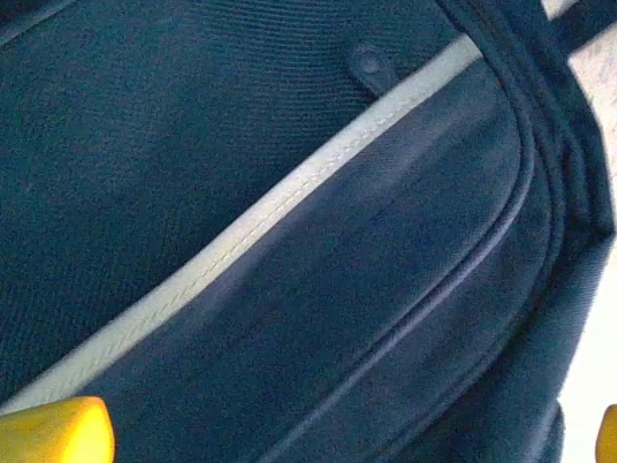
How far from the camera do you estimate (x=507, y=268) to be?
0.174 m

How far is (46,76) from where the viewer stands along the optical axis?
170 millimetres

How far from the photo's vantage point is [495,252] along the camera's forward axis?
0.569 feet

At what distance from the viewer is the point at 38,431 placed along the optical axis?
8.0 cm

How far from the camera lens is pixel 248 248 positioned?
157 millimetres

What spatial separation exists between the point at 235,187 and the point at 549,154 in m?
0.113

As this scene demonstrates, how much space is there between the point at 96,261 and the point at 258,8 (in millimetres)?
97

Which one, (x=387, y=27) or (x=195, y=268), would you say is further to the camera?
(x=387, y=27)

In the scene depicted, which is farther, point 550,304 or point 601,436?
point 550,304

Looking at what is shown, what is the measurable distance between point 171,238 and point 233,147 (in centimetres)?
3.4

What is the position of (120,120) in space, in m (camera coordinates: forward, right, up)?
(0.167, -0.058, 0.034)

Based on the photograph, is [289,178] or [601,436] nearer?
[601,436]

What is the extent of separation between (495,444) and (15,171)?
17.1cm

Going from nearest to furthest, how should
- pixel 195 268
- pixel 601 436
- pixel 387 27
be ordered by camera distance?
pixel 601 436
pixel 195 268
pixel 387 27

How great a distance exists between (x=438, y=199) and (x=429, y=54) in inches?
2.05

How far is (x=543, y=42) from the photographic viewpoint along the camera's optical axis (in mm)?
203

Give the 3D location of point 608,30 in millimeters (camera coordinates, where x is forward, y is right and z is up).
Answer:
(255, 152, 102)

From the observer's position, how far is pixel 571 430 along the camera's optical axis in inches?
9.19

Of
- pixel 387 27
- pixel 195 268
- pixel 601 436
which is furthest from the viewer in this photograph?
pixel 387 27

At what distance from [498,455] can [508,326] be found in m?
0.041

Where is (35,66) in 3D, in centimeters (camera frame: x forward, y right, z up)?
(17.1, -8.6, 5.2)

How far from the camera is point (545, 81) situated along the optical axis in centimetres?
19.5

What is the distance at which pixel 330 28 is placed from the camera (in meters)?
0.177
